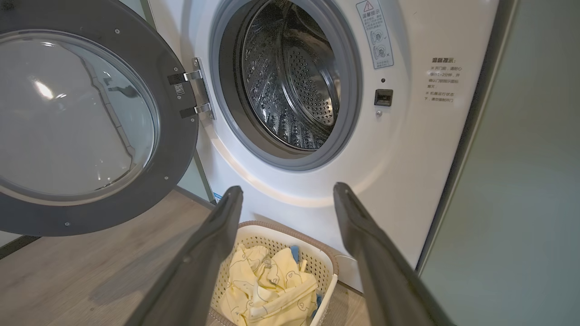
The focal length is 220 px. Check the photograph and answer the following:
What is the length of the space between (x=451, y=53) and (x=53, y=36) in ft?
1.734

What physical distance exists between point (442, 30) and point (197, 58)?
434mm

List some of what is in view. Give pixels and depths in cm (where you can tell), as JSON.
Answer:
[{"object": "pale green cabinet panel", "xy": [520, 204], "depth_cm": 24.2}, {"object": "bare steel drum", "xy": [290, 81]}, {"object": "basket", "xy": [324, 260], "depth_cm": 48.7}]

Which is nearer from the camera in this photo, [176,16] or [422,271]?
[422,271]

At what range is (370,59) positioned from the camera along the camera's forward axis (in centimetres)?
27.6

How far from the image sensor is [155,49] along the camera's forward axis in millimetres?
404

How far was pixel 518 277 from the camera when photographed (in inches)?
11.09

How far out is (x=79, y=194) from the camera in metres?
0.415

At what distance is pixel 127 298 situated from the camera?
0.600 meters

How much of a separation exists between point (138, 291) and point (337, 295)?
55.9cm

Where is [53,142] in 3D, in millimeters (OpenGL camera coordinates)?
(-410, 34, -369)

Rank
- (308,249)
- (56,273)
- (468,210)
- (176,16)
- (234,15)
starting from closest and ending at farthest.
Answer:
(468,210) < (234,15) < (176,16) < (308,249) < (56,273)

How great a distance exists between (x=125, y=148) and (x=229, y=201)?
46.3 centimetres

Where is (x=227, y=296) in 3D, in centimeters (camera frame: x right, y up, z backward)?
(-12.7, -28.6, -46.0)

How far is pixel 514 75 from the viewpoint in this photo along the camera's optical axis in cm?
19.6

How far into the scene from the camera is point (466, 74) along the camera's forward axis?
0.709ft

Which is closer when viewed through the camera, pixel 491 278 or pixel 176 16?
pixel 491 278

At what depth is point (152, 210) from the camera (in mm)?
943
